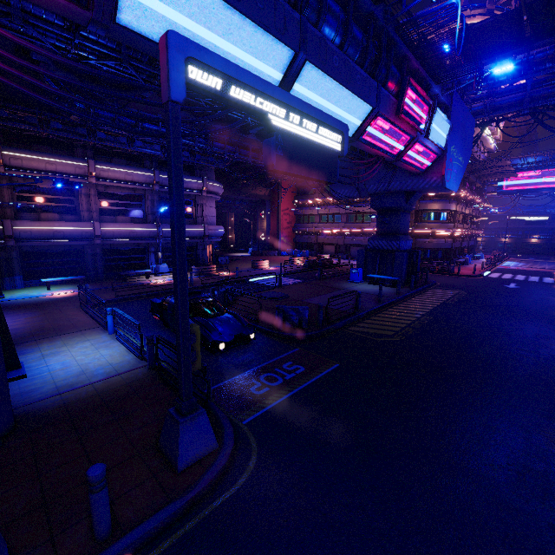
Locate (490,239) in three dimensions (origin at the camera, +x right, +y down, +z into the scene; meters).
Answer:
(51.93, -9.20, 67.69)

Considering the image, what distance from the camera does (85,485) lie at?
467 centimetres

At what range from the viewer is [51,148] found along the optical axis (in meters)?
20.0

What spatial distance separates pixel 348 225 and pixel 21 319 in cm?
3781

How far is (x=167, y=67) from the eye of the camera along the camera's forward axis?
4.23 metres

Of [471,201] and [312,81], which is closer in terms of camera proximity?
[312,81]

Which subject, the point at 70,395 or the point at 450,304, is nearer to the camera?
the point at 70,395

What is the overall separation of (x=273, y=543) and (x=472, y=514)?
321 centimetres

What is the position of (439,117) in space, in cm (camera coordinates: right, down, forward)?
(935, -925, 1605)

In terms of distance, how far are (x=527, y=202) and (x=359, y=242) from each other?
68.5 metres

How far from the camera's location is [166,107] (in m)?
4.41

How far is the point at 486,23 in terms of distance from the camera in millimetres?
19859

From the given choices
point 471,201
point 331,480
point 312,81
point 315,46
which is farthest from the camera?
point 471,201

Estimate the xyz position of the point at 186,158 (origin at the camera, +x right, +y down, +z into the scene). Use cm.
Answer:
(-792, -1032, 2402)

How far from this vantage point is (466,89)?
2475cm

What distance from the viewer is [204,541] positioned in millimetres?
4023

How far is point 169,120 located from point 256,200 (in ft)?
146

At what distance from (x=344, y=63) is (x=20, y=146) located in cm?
2195

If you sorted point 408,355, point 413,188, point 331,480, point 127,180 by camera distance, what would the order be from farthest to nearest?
point 127,180 > point 413,188 > point 408,355 > point 331,480

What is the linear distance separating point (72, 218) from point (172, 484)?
2330cm

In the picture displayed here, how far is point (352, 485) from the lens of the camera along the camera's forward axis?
4.95 metres

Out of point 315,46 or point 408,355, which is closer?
point 315,46

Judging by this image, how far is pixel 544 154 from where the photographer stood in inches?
1602
